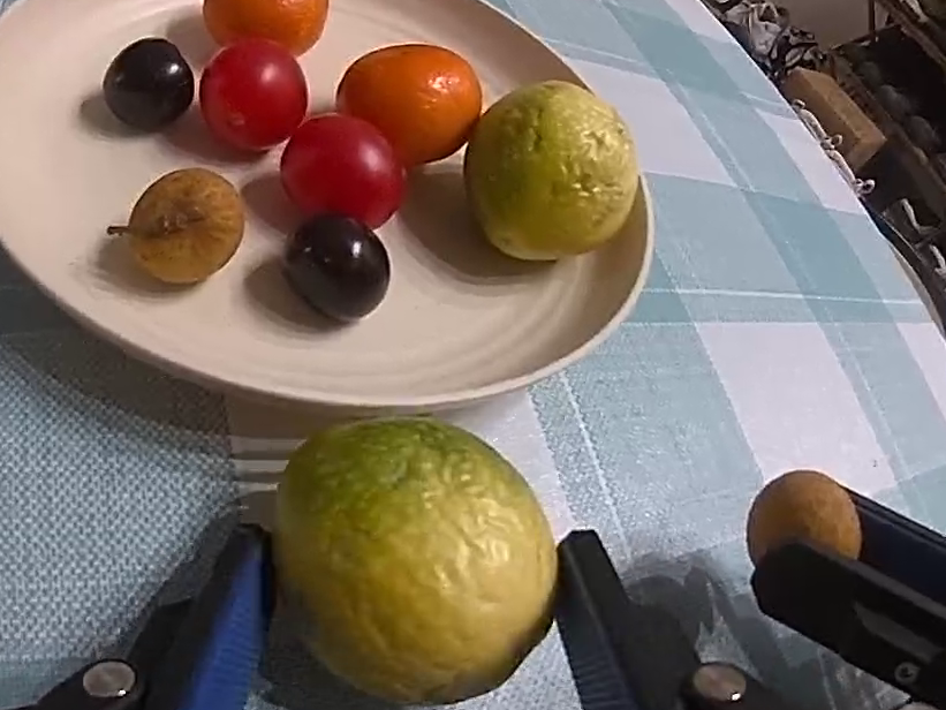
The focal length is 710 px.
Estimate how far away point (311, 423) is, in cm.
18.0
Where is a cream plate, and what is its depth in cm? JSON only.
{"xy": [468, 323], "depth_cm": 20.9}
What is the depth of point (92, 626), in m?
0.134
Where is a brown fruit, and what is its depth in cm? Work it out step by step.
Location: (187, 224)
Opposite edges: (144, 268), (229, 183)
Size in the image = √((229 - 144)² + (268 - 183)²) = 120 px
True size ≈ 3.0 cm
Distance = focal length · true size / size in the image = 710 · 3.0 / 120 = 17.8 cm
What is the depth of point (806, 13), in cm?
207.6
